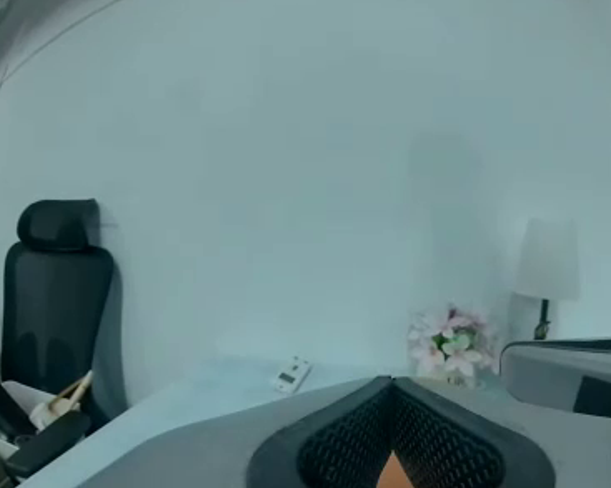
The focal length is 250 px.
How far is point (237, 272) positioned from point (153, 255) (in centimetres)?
26.8

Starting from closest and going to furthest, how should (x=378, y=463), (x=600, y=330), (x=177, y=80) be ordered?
(x=378, y=463)
(x=600, y=330)
(x=177, y=80)

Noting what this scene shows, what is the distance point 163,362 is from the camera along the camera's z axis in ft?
2.24

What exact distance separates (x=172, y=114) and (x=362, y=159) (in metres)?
0.57

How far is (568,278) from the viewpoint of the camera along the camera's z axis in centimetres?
31.9

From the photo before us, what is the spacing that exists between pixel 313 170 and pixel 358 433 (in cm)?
56.4

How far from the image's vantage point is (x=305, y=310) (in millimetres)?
581

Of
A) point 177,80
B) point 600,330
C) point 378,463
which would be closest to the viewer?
point 378,463

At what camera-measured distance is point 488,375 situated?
427 millimetres

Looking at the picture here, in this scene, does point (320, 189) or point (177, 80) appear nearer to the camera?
point (320, 189)

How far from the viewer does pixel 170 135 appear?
69.9cm

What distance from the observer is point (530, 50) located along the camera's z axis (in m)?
0.45

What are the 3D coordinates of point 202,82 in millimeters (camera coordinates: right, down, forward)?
(-321, -459, 685)

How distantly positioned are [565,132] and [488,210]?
0.36 meters

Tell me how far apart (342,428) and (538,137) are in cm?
76.6

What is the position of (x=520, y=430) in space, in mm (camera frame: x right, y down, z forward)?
(58, 56, 44)

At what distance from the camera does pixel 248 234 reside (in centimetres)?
62.1

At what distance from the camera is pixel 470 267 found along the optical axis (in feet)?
1.59

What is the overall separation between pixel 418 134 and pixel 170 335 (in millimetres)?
826

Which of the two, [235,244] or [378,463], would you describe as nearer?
[378,463]

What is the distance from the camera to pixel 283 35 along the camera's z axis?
0.63 metres

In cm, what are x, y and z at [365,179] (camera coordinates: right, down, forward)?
(13.1, -15.0, 55.6)
